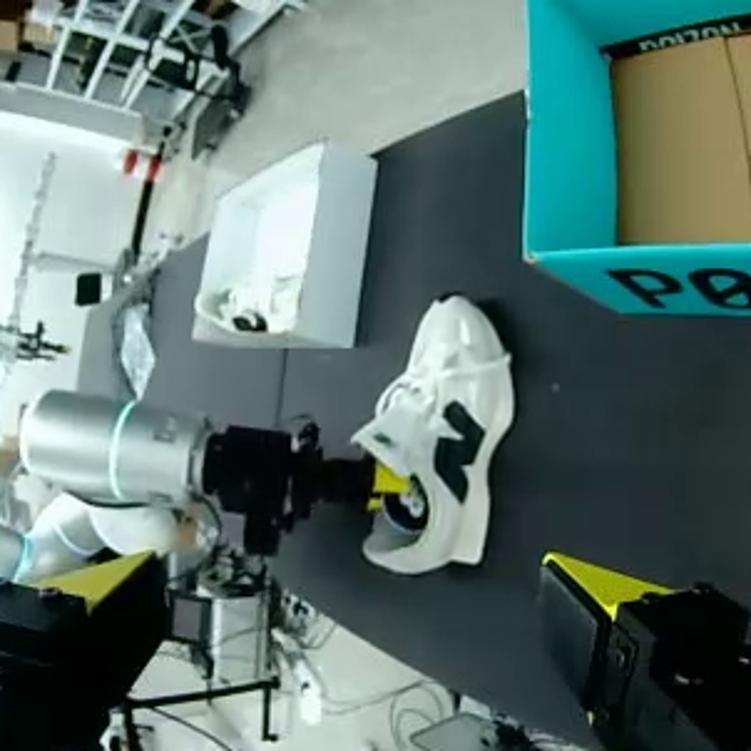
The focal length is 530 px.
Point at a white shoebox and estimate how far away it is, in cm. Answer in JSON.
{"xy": [287, 239], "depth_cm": 90.4}
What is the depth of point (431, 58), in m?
1.91
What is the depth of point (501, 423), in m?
0.52
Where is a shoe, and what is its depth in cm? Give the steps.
Location: (446, 411)
Endpoints: (400, 572), (463, 299)
Span in the image = sqrt((463 - 400)^2 + (572 - 299)^2) = 280 px
Actual span ≈ 28.6 cm
Distance from the camera = focal length * actual span / span in the image = 530 * 28.6 / 280 = 54.1 cm
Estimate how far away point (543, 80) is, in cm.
35.7
